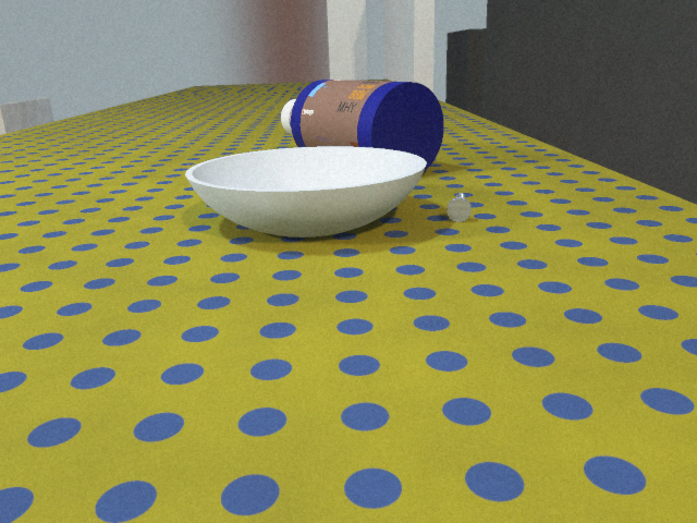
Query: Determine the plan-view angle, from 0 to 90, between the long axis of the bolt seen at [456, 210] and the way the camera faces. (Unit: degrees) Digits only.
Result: 13
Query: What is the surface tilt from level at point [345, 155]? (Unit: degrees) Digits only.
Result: 66
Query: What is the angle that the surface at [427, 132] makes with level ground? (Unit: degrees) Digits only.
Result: 90
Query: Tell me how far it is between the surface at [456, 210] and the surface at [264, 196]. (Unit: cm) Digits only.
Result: 10.2
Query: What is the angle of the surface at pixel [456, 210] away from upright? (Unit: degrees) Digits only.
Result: 0
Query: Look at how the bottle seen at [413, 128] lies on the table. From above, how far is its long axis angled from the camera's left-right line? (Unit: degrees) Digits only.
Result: 55
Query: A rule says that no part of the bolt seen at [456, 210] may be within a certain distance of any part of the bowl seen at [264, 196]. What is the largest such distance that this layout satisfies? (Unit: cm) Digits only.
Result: 1.9
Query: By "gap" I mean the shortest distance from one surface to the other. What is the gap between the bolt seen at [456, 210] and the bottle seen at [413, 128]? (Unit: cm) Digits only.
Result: 7.5
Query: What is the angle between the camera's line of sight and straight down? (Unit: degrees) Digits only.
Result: 70
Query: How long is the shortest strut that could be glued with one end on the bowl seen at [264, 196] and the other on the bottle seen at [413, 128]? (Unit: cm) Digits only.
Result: 2.9
